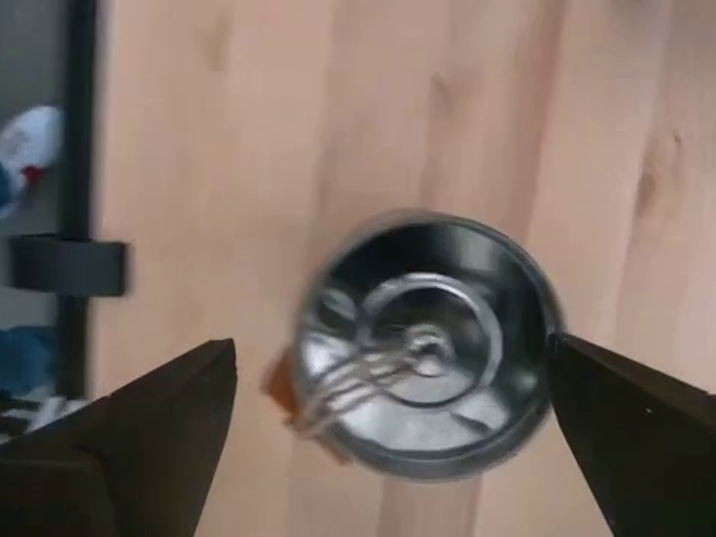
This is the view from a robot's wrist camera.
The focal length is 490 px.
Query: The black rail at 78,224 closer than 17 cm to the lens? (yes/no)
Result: No
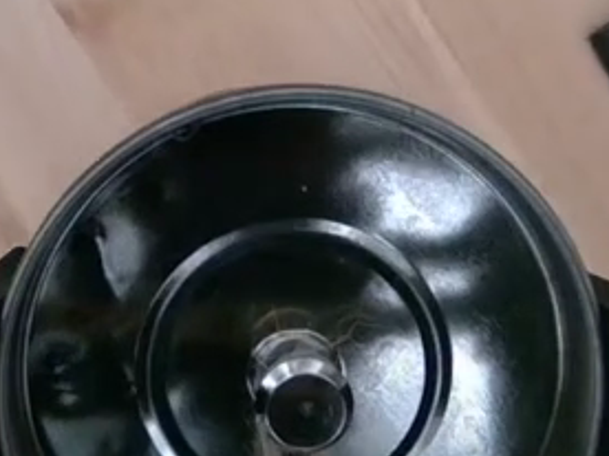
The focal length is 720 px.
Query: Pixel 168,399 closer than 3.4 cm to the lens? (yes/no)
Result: No
